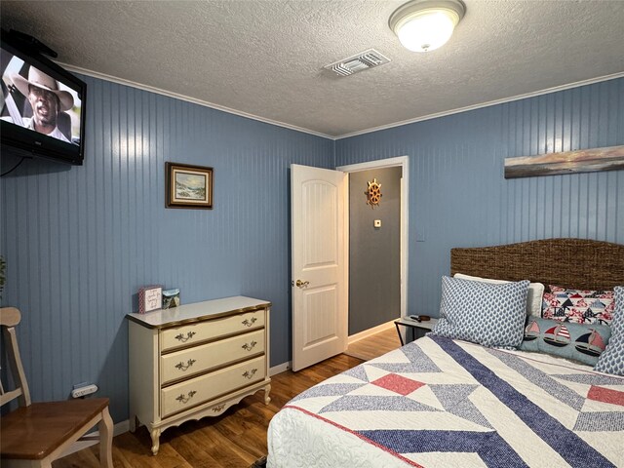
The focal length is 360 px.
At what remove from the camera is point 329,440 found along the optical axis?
1420mm

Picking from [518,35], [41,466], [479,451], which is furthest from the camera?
[518,35]

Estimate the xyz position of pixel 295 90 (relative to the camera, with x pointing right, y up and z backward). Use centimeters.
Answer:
(-12, 110, -276)

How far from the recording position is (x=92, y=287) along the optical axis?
2.46 metres

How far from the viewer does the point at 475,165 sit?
320 cm

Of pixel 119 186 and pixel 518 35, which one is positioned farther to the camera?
pixel 119 186

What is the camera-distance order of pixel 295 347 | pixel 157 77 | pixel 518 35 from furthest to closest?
pixel 295 347 → pixel 157 77 → pixel 518 35

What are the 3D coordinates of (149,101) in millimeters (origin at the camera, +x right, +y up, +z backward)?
(-1221, 994, -2707)

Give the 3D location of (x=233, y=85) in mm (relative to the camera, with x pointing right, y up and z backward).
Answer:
(-580, 1099, -2660)

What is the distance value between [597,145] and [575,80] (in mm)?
494

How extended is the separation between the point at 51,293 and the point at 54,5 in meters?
1.63

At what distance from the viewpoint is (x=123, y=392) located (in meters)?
2.62

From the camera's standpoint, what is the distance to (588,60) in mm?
2271

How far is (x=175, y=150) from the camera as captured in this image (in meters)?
2.87

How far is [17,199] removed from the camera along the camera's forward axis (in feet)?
7.04

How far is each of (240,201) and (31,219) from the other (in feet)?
5.11

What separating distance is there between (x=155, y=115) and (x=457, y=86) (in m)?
2.29

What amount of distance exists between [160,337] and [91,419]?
1.89ft

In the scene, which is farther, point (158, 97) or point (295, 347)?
point (295, 347)

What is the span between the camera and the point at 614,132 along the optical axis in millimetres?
2531

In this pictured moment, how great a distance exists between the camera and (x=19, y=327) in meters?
2.18

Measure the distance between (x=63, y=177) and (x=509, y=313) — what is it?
9.95ft
